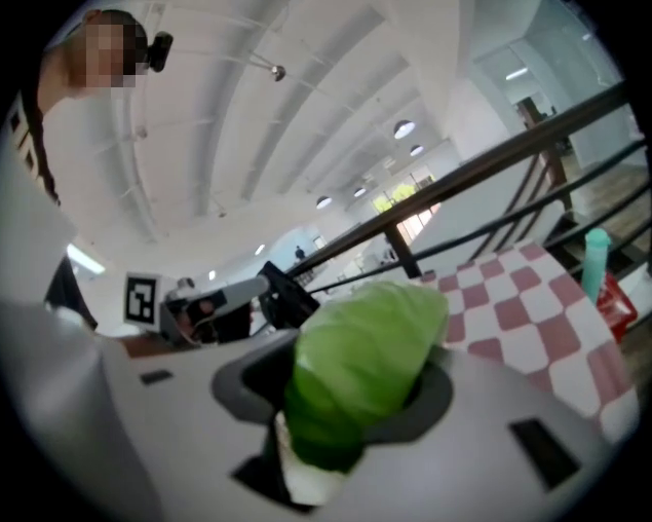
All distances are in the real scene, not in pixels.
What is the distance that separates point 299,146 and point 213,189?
250.2 centimetres

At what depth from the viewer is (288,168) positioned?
4246 millimetres

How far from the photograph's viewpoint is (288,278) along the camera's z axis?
3.085ft

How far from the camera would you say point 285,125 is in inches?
103.14

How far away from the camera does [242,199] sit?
438.3 centimetres

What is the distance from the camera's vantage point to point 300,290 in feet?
3.170

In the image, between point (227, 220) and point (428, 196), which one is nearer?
point (428, 196)

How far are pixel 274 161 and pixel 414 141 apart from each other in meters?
5.092

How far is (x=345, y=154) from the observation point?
475.3cm

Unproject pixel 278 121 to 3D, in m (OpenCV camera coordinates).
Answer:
(-1.023, -2.964, 2.558)

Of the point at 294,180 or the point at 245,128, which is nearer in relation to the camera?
the point at 245,128

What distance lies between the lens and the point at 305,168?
447.4cm

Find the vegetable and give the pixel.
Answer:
(365, 357)

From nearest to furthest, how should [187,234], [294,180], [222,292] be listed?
[222,292], [187,234], [294,180]

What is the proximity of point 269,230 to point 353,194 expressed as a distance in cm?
416.3

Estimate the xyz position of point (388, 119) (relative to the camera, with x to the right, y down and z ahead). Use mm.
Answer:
(2030, -4597, 3757)

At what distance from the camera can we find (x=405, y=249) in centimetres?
60.0

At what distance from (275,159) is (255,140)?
0.917 metres
